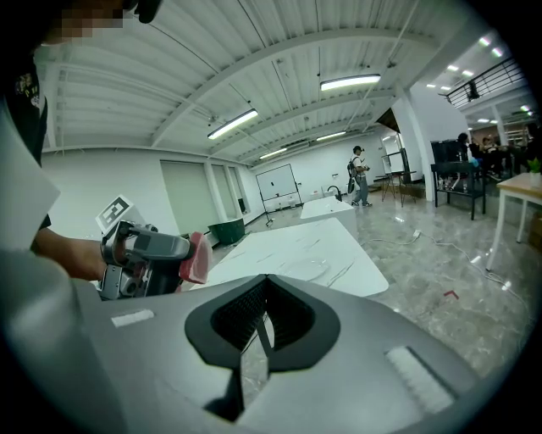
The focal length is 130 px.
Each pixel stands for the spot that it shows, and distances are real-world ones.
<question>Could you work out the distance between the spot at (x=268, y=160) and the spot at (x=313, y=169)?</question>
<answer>~1.86 m</answer>
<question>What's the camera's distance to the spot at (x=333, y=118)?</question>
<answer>~3.57 m</answer>
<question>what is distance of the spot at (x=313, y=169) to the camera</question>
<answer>~4.77 m</answer>
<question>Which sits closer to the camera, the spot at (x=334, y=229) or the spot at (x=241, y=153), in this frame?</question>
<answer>the spot at (x=334, y=229)</answer>
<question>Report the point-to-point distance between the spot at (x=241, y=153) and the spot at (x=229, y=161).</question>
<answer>~0.60 m</answer>
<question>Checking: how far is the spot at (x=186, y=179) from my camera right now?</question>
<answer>~3.19 m</answer>
